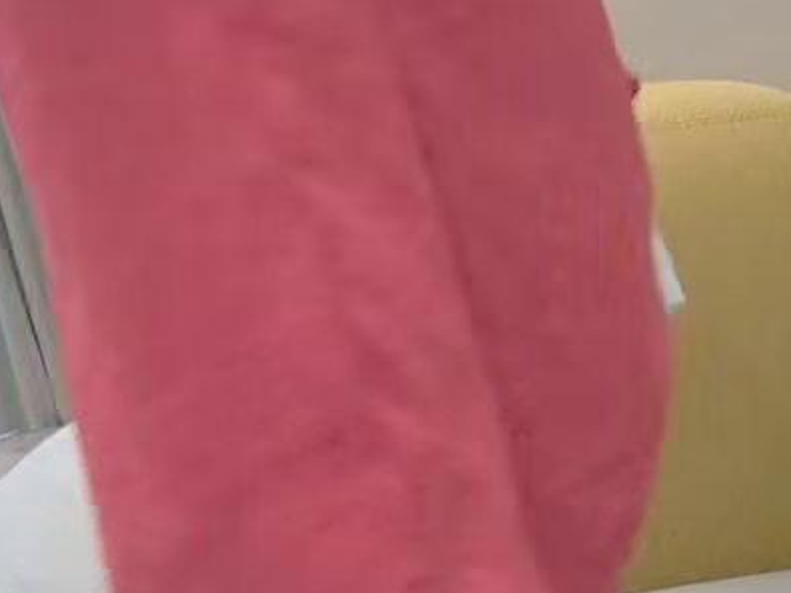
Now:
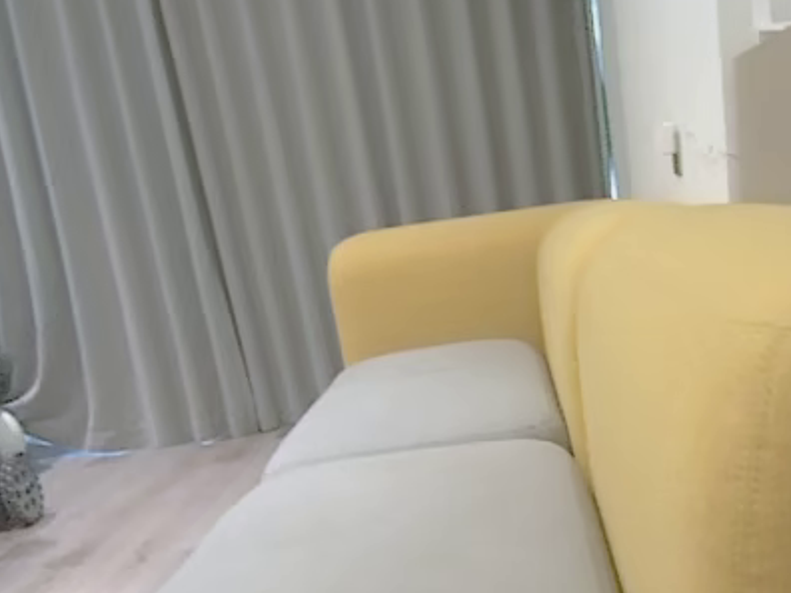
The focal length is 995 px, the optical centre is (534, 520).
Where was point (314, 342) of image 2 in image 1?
hidden
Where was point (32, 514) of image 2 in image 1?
out of view
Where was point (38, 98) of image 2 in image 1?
out of view
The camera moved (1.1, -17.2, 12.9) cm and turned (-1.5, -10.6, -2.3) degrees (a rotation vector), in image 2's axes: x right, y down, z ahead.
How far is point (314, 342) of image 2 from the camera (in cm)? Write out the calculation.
Match in image 1: hidden, so can't triangulate
Estimated depth ≈ 360.7 cm
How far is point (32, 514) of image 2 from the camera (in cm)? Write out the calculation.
Match in image 1: out of view, so can't triangulate
Estimated depth ≈ 283.7 cm
